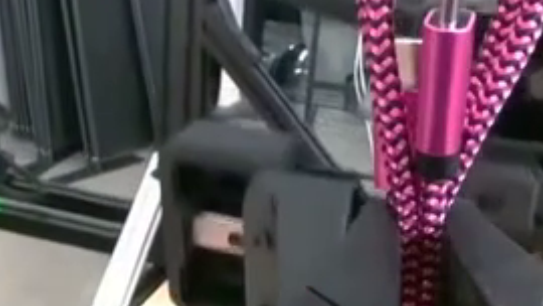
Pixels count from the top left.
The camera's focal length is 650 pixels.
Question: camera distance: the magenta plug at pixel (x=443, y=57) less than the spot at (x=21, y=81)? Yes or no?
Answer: yes

